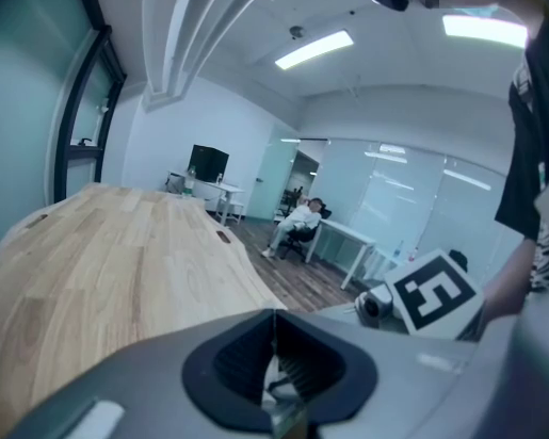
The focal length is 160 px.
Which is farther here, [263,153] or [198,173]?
[263,153]

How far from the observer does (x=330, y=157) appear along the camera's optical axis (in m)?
3.387

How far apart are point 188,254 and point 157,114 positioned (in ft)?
10.227

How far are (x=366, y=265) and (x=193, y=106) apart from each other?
12.751 ft

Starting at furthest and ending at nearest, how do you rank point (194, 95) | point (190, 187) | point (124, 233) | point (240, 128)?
point (240, 128), point (194, 95), point (190, 187), point (124, 233)

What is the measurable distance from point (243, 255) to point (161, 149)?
116.27 inches

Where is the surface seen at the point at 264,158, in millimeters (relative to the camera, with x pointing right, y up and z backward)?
(-225, 1477, -3754)

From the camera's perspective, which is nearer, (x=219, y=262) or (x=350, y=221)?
(x=219, y=262)

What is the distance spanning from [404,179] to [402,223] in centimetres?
72.6

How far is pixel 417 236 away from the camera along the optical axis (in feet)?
6.436

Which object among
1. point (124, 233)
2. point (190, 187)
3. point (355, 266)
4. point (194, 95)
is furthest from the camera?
point (194, 95)

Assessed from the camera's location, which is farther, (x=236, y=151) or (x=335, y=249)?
(x=236, y=151)

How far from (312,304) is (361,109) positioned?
3.779 meters

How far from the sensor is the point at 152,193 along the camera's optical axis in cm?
89.2

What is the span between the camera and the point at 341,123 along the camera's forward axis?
3194mm

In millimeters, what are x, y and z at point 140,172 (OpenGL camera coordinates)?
(-2297, 857, -2243)

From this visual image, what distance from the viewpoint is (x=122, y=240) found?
0.350 m

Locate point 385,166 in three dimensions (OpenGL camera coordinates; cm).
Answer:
(195.1, 95.5, -248.2)

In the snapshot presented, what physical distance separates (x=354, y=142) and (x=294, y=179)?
190.6 cm

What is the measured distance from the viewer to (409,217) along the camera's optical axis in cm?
209.0

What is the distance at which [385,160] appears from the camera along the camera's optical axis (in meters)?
2.491

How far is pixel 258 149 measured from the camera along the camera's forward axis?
3576mm

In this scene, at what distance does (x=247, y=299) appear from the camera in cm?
32.9
